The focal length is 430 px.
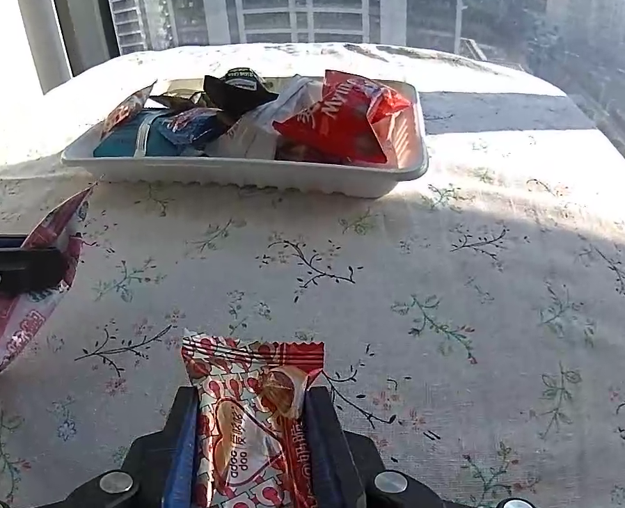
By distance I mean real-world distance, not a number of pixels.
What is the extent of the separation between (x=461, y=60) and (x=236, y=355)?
633 mm

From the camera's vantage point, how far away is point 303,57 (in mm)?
596

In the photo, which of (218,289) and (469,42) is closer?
(218,289)

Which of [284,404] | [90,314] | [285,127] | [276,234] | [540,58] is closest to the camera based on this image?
[284,404]

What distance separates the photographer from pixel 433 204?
0.927ft

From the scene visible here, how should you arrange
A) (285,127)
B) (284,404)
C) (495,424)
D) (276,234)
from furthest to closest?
(285,127), (276,234), (495,424), (284,404)

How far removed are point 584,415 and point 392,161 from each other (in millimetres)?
194

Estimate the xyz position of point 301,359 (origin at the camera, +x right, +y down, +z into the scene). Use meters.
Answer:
(-0.003, 0.032, 0.127)

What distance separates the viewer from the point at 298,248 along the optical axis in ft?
0.812

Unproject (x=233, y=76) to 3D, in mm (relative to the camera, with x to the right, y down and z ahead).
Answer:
(-54, -131, 294)

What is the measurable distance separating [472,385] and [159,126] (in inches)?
11.16

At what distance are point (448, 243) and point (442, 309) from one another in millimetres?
57

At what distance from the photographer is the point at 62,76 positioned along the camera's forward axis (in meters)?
0.698

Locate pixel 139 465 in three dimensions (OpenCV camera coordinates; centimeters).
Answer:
(-3.4, 4.2, 7.3)

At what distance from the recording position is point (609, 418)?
157mm

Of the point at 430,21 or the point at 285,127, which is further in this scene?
the point at 430,21

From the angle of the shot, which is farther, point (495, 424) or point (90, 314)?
point (90, 314)

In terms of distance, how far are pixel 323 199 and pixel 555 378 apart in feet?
0.597

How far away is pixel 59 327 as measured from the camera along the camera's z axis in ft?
0.650

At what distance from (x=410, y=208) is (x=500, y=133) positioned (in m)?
0.188

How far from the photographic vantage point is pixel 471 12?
616mm

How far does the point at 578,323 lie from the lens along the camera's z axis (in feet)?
0.663

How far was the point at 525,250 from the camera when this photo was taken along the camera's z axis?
24.8 centimetres
